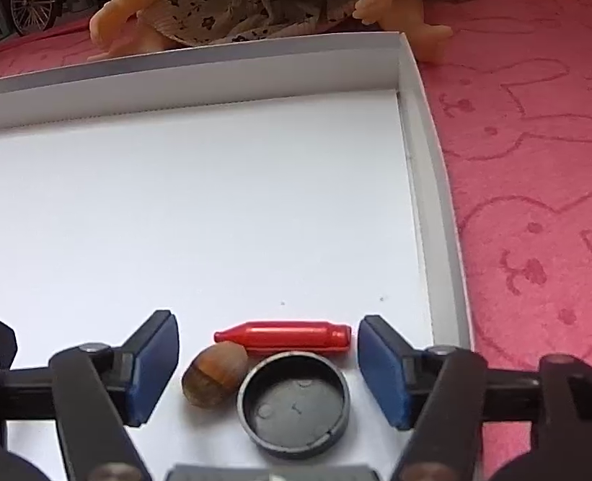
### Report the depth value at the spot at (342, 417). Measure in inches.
Approximately 6.0 inches

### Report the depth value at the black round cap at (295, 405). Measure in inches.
Approximately 6.5 inches

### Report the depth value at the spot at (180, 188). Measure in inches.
Approximately 9.4 inches

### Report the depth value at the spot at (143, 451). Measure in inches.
Approximately 6.5 inches

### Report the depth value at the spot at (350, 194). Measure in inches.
Approximately 8.9 inches

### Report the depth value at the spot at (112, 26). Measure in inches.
Approximately 11.1 inches

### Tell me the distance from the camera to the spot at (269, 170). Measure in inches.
Approximately 9.4 inches

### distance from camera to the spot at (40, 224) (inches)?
Approximately 9.4 inches

